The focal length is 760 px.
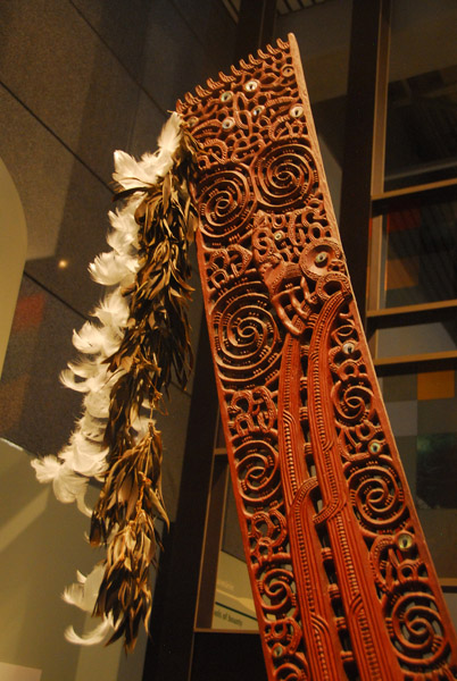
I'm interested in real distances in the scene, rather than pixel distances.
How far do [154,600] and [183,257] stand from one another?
1.95 metres

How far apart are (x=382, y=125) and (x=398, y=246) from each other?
798 mm

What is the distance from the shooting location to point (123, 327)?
2.50 meters

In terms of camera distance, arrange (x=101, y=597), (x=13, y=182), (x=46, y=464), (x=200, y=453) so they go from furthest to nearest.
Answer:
1. (x=200, y=453)
2. (x=13, y=182)
3. (x=46, y=464)
4. (x=101, y=597)

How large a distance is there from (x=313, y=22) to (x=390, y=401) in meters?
2.63

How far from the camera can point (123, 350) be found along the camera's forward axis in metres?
2.36

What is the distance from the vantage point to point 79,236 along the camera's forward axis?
138 inches

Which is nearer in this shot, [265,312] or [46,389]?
[265,312]

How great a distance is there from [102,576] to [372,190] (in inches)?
99.8

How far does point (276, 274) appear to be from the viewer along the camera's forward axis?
227 cm

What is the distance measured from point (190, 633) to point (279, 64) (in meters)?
2.51

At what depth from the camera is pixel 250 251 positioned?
2.38 meters

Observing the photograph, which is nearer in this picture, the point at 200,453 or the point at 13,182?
the point at 13,182

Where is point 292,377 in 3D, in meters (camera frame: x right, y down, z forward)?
(0.18, 0.10, 2.11)

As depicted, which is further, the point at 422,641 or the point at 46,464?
the point at 46,464

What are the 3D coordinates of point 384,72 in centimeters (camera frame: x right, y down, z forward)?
(87, -150, 427)

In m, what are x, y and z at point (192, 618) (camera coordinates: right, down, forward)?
(-0.17, 1.30, 3.58)

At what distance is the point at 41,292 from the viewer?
3230 mm

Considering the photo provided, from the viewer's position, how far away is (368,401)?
79.2 inches

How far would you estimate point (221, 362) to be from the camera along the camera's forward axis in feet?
7.45

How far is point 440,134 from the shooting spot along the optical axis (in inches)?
155

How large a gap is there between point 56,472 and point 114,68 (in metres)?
2.41

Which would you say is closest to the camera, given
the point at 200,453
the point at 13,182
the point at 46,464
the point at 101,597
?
the point at 101,597
